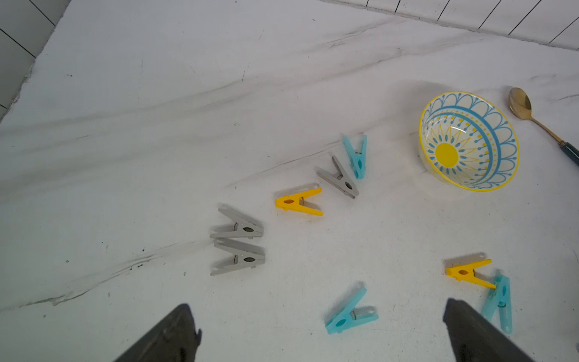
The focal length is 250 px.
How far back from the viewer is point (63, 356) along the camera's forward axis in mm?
265

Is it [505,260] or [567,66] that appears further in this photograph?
[567,66]

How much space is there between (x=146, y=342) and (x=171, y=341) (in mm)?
11

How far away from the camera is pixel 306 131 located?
1.095 feet

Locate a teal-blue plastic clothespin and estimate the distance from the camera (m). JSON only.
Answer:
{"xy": [349, 314], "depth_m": 0.267}

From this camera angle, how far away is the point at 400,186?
31.5 cm

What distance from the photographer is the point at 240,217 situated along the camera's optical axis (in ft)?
0.99

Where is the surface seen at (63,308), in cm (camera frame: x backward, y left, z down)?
(-27.6, 21.7, 11.4)

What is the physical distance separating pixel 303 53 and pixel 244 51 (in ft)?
0.28

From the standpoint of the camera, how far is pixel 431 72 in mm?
366

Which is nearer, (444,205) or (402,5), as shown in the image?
(444,205)

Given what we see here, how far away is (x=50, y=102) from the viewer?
33.9cm

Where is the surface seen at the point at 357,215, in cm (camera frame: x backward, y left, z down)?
(-30.4, -8.4, 3.8)

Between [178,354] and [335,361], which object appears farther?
[335,361]

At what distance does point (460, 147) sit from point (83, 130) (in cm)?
47.5

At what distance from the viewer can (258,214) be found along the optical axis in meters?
0.30

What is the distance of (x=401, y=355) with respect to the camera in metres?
0.27

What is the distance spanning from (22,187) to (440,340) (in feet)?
1.57
